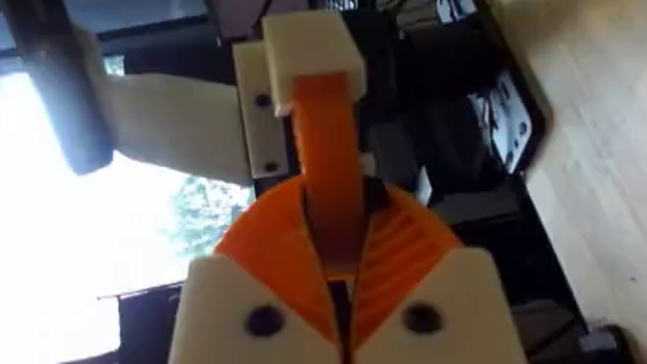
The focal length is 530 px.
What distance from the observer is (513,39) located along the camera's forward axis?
0.388 metres

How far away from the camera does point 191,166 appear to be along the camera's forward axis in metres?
0.299

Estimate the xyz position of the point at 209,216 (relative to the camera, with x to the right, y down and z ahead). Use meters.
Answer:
(-0.635, 0.193, 2.967)

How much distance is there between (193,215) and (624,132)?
2838 millimetres

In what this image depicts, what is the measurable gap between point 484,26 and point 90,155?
0.301 metres

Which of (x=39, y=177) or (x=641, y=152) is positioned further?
(x=39, y=177)

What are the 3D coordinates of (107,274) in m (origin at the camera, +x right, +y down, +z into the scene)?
(-1.146, 0.493, 2.847)

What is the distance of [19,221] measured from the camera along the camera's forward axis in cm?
294.0

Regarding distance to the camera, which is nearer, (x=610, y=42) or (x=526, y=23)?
(x=610, y=42)

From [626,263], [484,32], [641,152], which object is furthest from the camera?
[484,32]

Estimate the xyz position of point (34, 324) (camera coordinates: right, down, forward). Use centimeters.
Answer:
(-149.0, 73.2, 276.4)

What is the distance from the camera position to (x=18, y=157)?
3062mm

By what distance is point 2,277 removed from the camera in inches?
111.78

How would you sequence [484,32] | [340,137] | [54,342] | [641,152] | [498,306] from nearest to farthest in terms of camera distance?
[498,306]
[340,137]
[641,152]
[484,32]
[54,342]

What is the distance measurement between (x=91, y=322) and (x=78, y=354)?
0.531 feet

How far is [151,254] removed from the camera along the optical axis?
9.472 feet

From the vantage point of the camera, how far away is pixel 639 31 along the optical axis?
251 mm

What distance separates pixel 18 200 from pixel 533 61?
320.2 centimetres

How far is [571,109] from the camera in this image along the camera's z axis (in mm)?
325

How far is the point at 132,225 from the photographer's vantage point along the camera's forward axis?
293.8 centimetres

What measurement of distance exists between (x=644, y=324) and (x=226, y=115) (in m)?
0.257

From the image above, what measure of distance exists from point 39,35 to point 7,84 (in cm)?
344.0

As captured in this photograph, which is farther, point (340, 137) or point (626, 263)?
point (626, 263)
